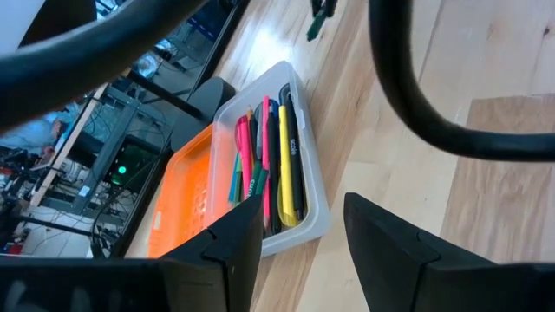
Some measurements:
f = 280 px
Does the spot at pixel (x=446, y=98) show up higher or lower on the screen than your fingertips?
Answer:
In the picture, the spot at pixel (x=446, y=98) appears higher than the fingertips.
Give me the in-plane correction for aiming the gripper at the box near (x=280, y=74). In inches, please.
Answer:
Move 0.4 in left and 1.4 in up.
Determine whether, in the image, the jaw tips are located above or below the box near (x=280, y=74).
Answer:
The jaw tips appear below the box near (x=280, y=74) in the image.
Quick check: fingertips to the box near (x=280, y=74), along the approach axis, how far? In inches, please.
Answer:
Estimated 10.2 in.
